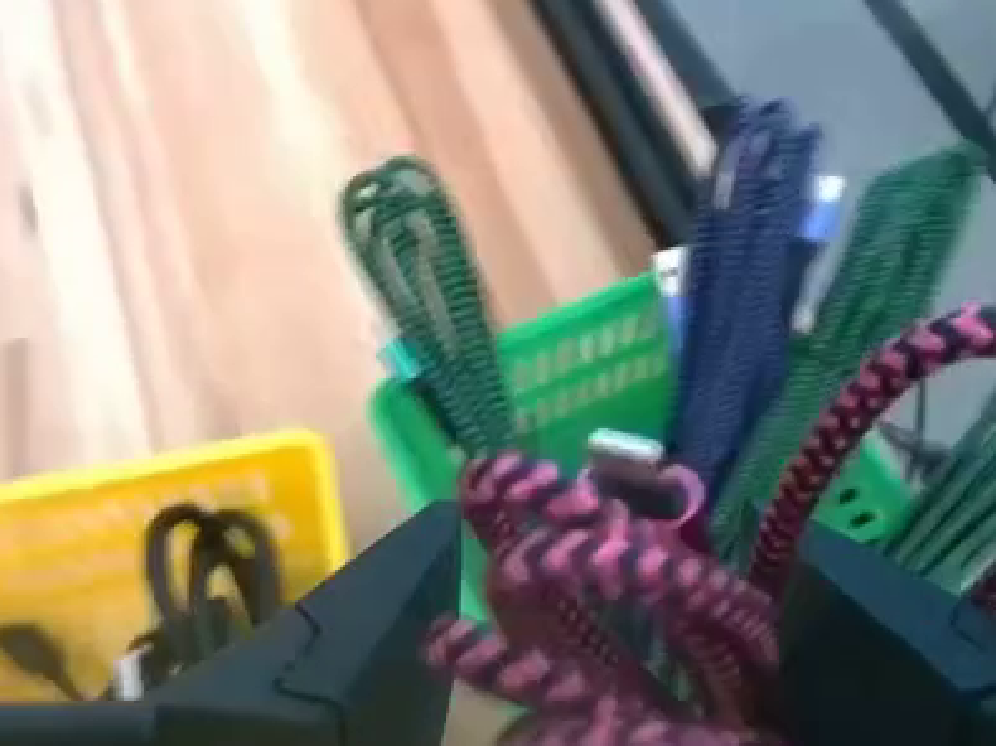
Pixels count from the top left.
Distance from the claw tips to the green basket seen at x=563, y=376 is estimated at 5.0 in.
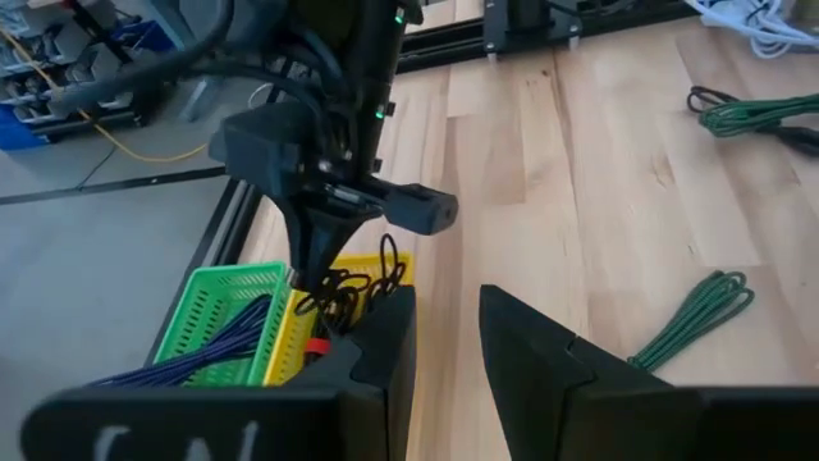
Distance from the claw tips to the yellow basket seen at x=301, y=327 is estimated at 11.4 in.
